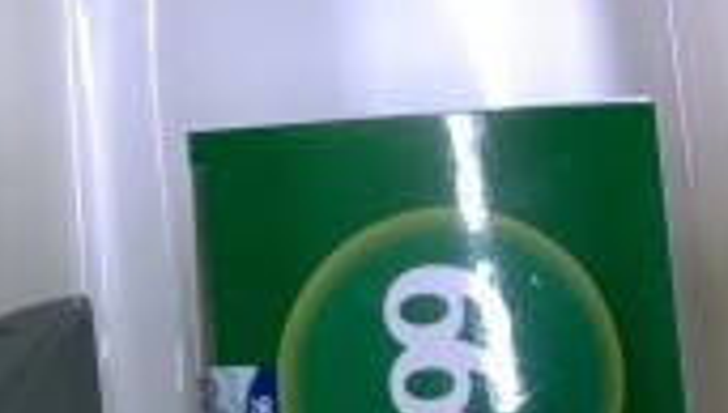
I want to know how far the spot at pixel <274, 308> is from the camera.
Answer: Estimated at 0.141 m.
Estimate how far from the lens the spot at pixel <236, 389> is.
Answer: Roughly 0.139 m.
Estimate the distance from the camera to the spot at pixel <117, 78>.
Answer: 0.235 m or so.
